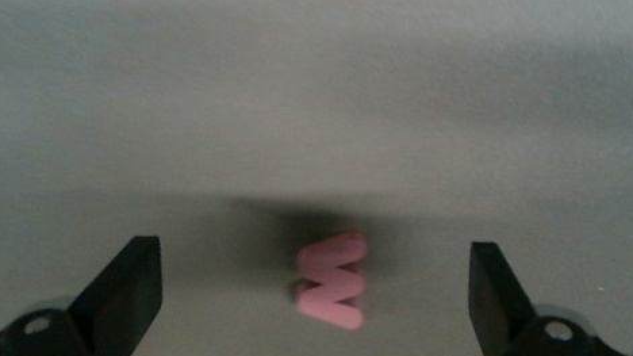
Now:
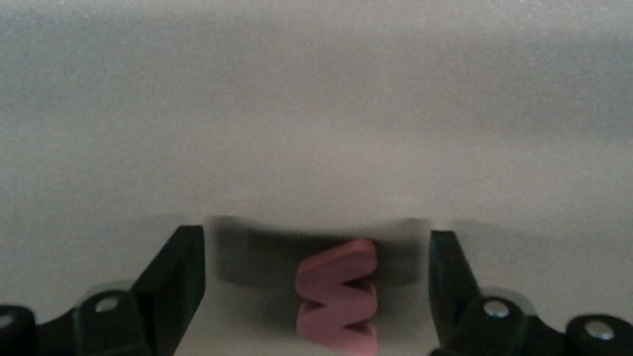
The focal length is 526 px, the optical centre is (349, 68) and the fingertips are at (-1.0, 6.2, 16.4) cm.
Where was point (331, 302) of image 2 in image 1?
[325, 281]
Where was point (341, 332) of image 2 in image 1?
[331, 305]
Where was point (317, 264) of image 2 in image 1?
[314, 251]
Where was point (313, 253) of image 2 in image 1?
[310, 242]
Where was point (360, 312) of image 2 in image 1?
[350, 290]
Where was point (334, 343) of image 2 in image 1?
[325, 314]
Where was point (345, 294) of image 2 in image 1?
[338, 275]
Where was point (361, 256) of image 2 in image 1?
[355, 246]
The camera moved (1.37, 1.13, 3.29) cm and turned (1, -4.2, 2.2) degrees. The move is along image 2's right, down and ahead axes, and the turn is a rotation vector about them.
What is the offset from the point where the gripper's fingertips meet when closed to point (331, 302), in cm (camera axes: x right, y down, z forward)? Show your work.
Same point in image 1: (325, 281)
Lens distortion: small
With the camera's turn undone = (325, 281) rotated by (-1, 4.2, -2.2) degrees = (372, 292)
Parallax in x = 372 - 331 = 41 px
Pixels from centre = 372 - 349 = 23 px
Depth = (focal length * move right - pixels from centre * move ahead) / parallax = (526 * 1.37 - 23 * 3.29) / 41 = (720.62 - 75.67) / 41 = 644.95 / 41 = 15.7 cm
Right of the camera = (x - centre x) * depth / focal length = (331 - 349) * 15.7 / 526 = -0.5 cm
Down from the camera = (y - centre y) * depth / focal length = (302 - 68) * 15.7 / 526 = 7.0 cm
From the fingertips = (right, down, depth) - fingertips = (-0.5, 7.0, 15.7) - (-1.0, 6.2, 16.4) = (0.5, 0.8, -0.7) cm
Between the fingers? yes
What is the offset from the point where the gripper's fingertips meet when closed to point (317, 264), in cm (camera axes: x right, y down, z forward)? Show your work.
Same point in image 1: (314, 251)
Lens distortion: small
With the camera's turn undone = (314, 251) rotated by (-1, 4.2, -2.2) degrees = (360, 262)
Parallax in x = 360 - 317 = 43 px
Pixels from centre = 360 - 349 = 11 px
Depth = (focal length * move right - pixels from centre * move ahead) / parallax = (526 * 1.37 - 11 * 3.29) / 43 = (720.62 - 36.19) / 43 = 684.43 / 43 = 15.9 cm
Right of the camera = (x - centre x) * depth / focal length = (317 - 349) * 15.9 / 526 = -1.0 cm
Down from the camera = (y - centre y) * depth / focal length = (264 - 68) * 15.9 / 526 = 5.9 cm
From the fingertips = (right, down, depth) - fingertips = (-1.0, 5.9, 15.9) - (-1.0, 6.2, 16.4) = (0.0, -0.3, -0.5) cm
Between the fingers? yes
